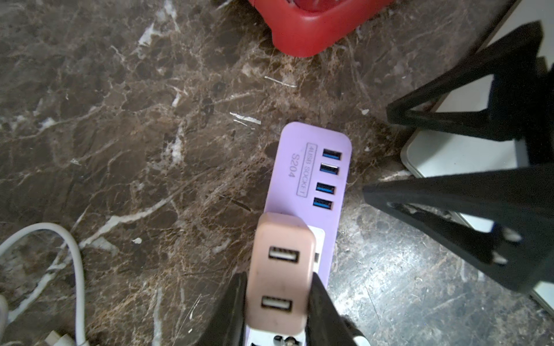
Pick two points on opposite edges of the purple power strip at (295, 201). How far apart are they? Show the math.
Physical size ≈ 4.9 cm
Opposite edges: (267, 196), (340, 209)
Size in the image = √((340 − 267)² + (209 − 196)²) = 74 px
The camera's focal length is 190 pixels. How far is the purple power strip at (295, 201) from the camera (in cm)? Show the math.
Distance from the camera = focal length × physical size ÷ size in the image = 190 × 4.9 ÷ 74 = 12.6 cm
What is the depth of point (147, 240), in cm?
14.4
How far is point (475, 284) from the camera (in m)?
0.167
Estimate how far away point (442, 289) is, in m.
0.163
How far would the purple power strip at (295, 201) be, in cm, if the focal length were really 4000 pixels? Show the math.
Distance from the camera = focal length × physical size ÷ size in the image = 4000 × 4.9 ÷ 74 = 264.9 cm
